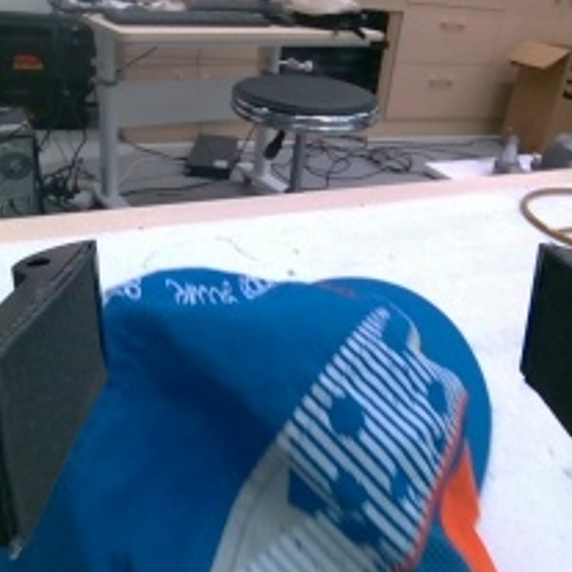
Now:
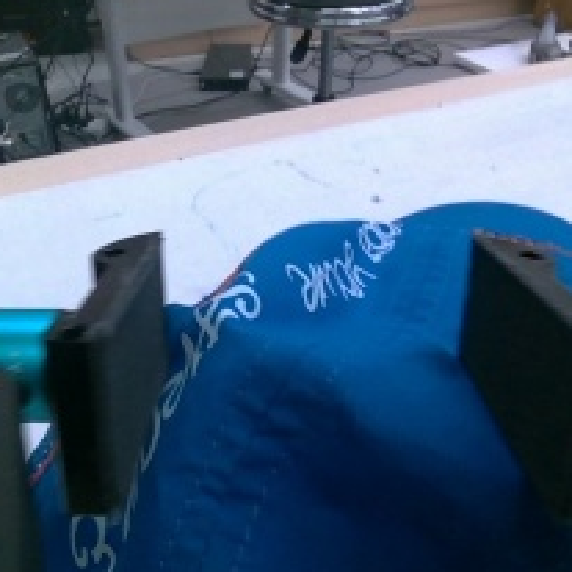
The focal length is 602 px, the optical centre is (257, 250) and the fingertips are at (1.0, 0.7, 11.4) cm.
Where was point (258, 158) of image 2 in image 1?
[203, 233]
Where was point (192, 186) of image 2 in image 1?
[145, 250]
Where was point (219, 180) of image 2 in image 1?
[168, 248]
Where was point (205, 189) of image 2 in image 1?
[156, 253]
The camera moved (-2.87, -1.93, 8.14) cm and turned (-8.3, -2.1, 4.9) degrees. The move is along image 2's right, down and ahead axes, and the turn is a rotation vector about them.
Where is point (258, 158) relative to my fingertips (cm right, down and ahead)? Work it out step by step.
In image 1: (203, 233)
Lens distortion: small
Corrected for the turn = (203, 233) rotated by (8.3, 2.1, -4.9) degrees = (220, 149)
Disparity in x = 220 - 258 = -38 px
Pixels from centre = 220 - 257 = -37 px
Depth = (focal length × move right - pixels from centre × move ahead) / disparity = (602 × (-2.87) - (-37) × 8.14) / (-38) = (-1727.74 - (-301.18)) / (-38) = -1426.56 / (-38) = 37.5 cm
Right of the camera = (x - centre x) × depth / focal length = (258 - 257) × 37.5 / 602 = 0.1 cm
Down from the camera = (y - centre y) × depth / focal length = (158 - 250) × 37.5 / 602 = -5.7 cm
From the fingertips = (right, down, depth) - fingertips = (0.1, -5.7, 37.5) - (1.0, 0.7, 11.4) = (-0.9, -6.4, 26.1) cm
Would the fingertips close on that exact spot? no
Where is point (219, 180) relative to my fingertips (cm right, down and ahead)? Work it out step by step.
In image 1: (168, 248)
Lens distortion: small
Corrected for the turn = (168, 248) rotated by (8.3, 2.1, -4.9) degrees = (186, 167)
Disparity in x = 186 - 219 = -33 px
Pixels from centre = 186 - 257 = -71 px
Depth = (focal length × move right - pixels from centre × move ahead) / disparity = (602 × (-2.87) - (-71) × 8.14) / (-33) = (-1727.74 - (-577.94)) / (-33) = -1149.8 / (-33) = 34.8 cm
Right of the camera = (x - centre x) × depth / focal length = (219 - 257) × 34.8 / 602 = -2.2 cm
Down from the camera = (y - centre y) × depth / focal length = (180 - 250) × 34.8 / 602 = -4.0 cm
From the fingertips = (right, down, depth) - fingertips = (-2.2, -4.0, 34.8) - (1.0, 0.7, 11.4) = (-3.2, -4.7, 23.4) cm
Would the fingertips close on that exact spot? no
